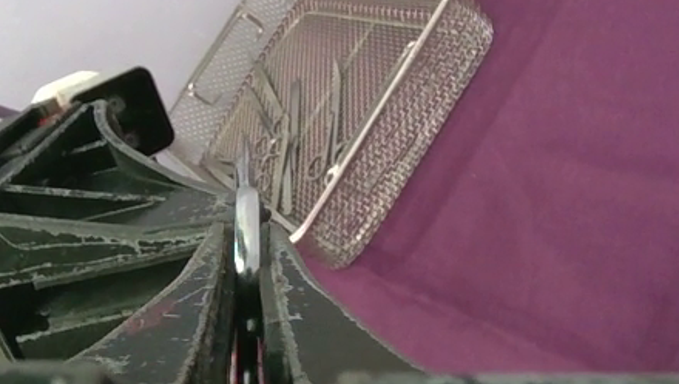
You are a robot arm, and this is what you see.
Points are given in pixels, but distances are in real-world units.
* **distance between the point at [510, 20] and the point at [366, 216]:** 0.19 m
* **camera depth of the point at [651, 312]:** 0.36 m
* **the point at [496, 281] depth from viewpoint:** 0.43 m
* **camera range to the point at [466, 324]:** 0.43 m
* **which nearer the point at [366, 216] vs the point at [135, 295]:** the point at [135, 295]
